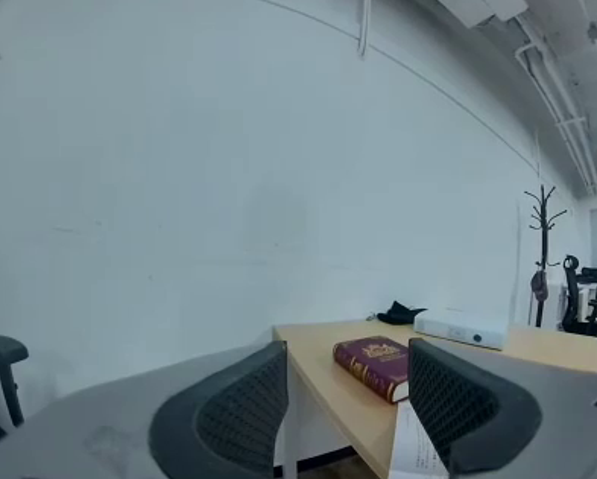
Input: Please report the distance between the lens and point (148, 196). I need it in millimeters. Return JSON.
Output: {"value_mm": 684}
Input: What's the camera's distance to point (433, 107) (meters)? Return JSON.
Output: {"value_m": 1.084}
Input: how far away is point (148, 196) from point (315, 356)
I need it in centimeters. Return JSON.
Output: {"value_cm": 68.6}
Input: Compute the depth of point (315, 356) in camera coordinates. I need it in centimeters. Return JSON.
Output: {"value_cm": 57.4}
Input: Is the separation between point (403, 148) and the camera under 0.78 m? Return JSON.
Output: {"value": false}
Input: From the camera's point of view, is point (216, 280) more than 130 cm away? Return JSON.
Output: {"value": false}
